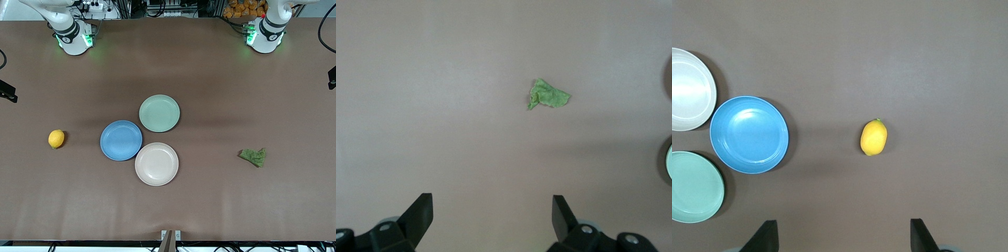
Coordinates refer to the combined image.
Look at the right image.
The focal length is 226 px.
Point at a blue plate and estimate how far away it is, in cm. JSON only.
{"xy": [749, 134], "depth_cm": 58.2}
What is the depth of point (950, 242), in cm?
63.4
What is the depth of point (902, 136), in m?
0.587
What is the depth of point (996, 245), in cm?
63.3
